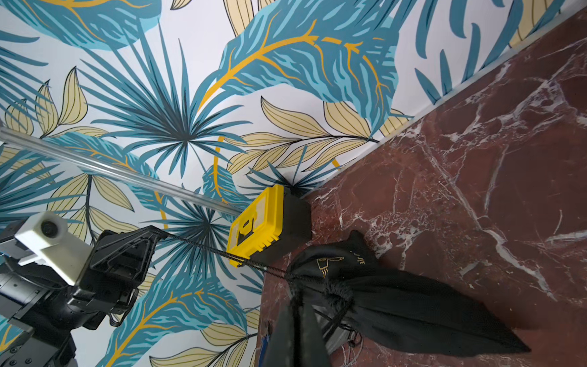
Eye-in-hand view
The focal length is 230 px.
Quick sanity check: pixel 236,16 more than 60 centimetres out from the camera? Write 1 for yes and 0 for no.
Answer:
0
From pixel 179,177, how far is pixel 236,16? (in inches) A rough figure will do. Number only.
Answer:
24
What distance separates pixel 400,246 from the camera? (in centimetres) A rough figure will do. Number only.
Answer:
50
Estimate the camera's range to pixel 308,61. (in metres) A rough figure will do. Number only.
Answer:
0.52
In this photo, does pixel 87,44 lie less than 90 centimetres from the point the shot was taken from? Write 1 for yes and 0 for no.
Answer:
1
